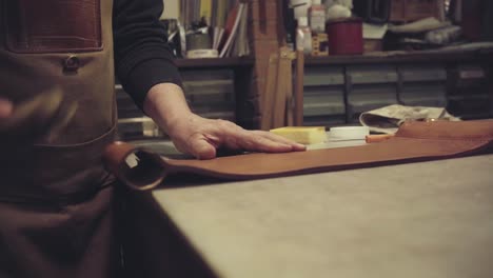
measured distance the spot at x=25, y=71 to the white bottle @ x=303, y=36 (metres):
1.3
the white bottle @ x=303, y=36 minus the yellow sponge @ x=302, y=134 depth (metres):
1.0
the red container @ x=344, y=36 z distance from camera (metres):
2.2
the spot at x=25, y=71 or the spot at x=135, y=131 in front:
spot at x=25, y=71
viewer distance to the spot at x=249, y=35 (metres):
2.2
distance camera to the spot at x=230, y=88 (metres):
2.2
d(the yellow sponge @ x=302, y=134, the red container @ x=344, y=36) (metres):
1.0
